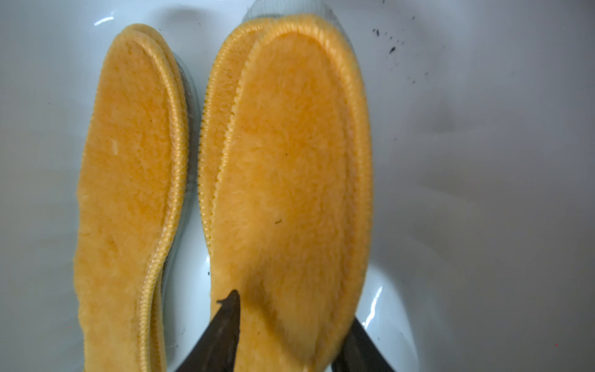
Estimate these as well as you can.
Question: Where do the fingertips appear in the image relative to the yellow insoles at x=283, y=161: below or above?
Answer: The fingertips appear below the yellow insoles at x=283, y=161 in the image.

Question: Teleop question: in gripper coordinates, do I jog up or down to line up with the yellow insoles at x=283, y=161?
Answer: In the gripper's frame, the vertical direction toward the yellow insoles at x=283, y=161 is up.

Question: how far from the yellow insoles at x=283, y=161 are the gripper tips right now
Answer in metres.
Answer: The fingertips are 0.061 m from the yellow insoles at x=283, y=161.

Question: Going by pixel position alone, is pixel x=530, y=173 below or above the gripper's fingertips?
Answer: Pixel x=530, y=173 appears above the gripper's fingertips in the 2D image.

